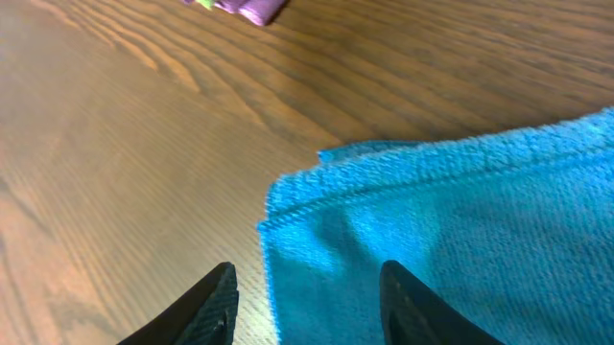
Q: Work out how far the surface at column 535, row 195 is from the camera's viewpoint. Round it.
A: The camera is 4 in from the surface at column 535, row 195.
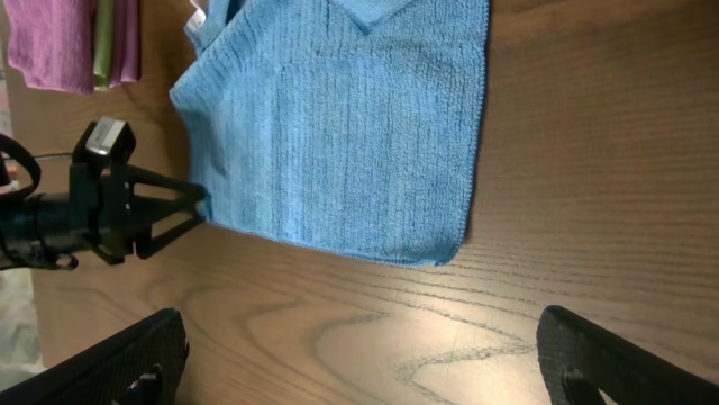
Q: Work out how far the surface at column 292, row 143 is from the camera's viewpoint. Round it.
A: The camera is 12 in from the surface at column 292, row 143.
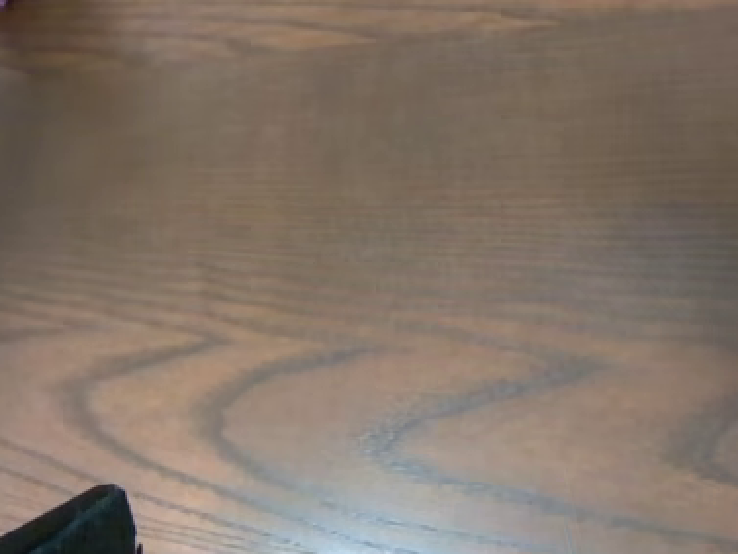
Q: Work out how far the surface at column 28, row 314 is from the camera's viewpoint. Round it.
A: The camera is 16 in from the surface at column 28, row 314.
